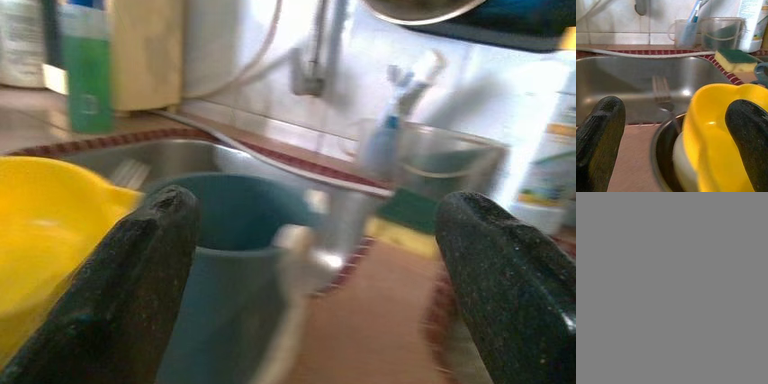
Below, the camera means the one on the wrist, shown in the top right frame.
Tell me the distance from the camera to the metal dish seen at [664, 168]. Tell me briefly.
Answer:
169mm.
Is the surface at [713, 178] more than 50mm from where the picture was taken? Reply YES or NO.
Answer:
YES
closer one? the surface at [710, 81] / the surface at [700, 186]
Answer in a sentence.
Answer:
The surface at [700, 186] sits closer.
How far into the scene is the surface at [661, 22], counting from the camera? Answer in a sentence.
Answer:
That's 578mm.
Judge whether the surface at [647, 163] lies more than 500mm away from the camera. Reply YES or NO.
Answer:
NO
